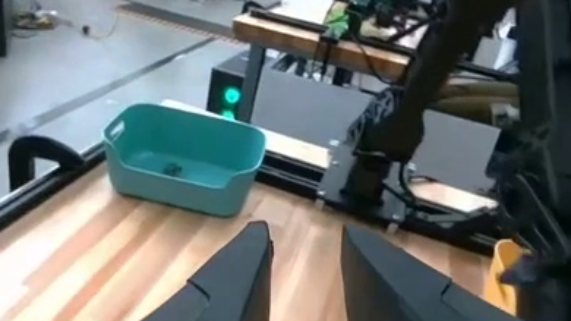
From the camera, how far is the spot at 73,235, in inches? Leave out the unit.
20.7
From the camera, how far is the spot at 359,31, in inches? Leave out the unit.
68.4
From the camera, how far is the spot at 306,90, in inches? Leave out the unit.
66.4
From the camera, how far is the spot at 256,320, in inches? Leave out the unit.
2.8
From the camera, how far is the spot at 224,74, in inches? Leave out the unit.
88.3
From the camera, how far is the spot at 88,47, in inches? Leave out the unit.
144.9
